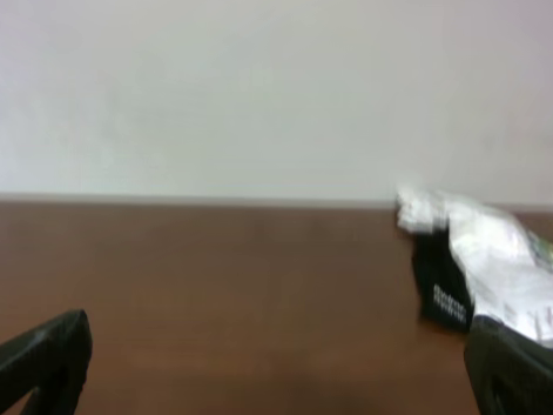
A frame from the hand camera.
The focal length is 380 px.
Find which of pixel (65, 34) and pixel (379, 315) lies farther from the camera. pixel (65, 34)
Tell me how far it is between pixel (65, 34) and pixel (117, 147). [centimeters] 16.9 cm
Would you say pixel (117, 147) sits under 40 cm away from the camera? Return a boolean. false
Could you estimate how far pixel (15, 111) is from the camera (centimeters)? 56.7 cm
